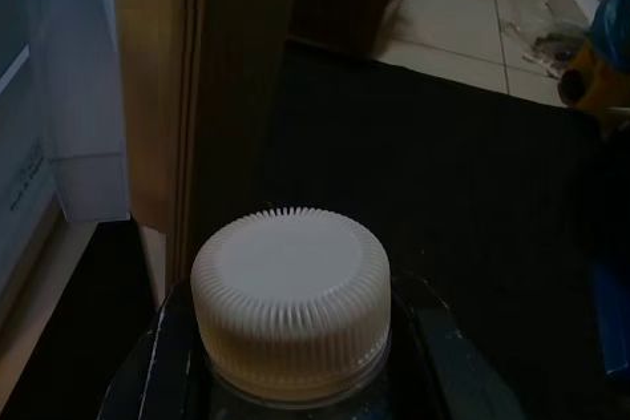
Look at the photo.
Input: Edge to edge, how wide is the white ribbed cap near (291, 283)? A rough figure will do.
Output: 3 centimetres or so.
